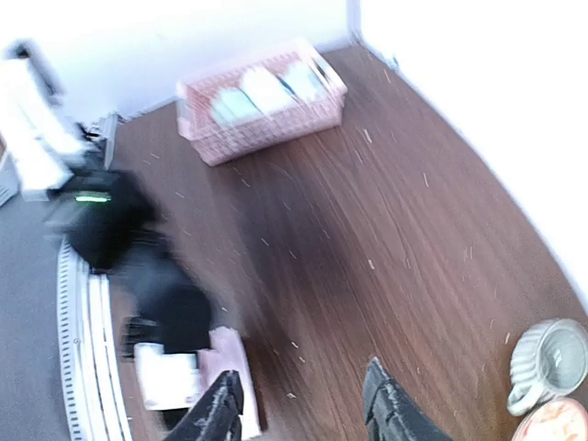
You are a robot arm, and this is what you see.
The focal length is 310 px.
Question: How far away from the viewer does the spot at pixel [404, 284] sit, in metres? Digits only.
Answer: 0.406

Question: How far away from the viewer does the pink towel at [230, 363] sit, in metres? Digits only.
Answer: 0.375

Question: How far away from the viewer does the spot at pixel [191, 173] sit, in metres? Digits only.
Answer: 0.562

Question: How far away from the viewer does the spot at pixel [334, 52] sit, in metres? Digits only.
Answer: 0.739

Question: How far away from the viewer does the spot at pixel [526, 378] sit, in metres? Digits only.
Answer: 0.260

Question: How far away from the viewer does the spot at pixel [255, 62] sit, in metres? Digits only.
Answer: 0.619

